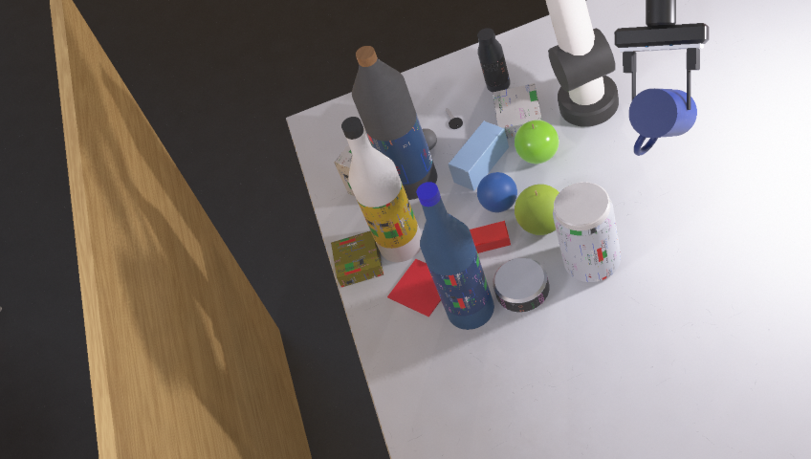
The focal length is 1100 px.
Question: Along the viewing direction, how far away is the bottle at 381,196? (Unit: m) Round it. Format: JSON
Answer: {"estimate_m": 1.7}

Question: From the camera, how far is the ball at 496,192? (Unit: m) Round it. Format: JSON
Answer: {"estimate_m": 1.8}

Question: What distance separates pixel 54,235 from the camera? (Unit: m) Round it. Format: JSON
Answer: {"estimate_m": 3.0}

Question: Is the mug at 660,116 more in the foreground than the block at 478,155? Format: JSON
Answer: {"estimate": true}

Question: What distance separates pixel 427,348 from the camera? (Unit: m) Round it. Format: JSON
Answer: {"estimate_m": 1.7}

